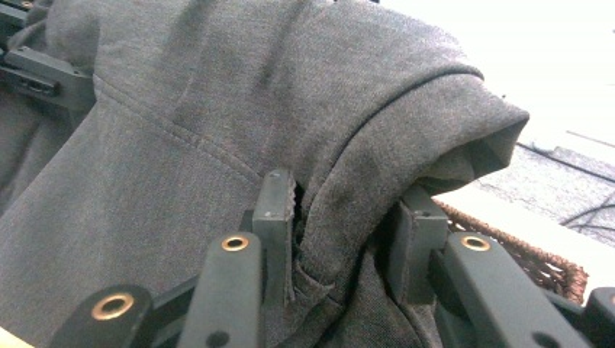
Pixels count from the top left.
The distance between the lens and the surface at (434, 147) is 7.6 centimetres.
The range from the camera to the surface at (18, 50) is 15.8 centimetres.
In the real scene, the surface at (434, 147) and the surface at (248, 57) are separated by 7.0 centimetres, point to point.
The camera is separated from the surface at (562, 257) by 23.1 centimetres.
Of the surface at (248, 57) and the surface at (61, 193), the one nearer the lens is the surface at (248, 57).
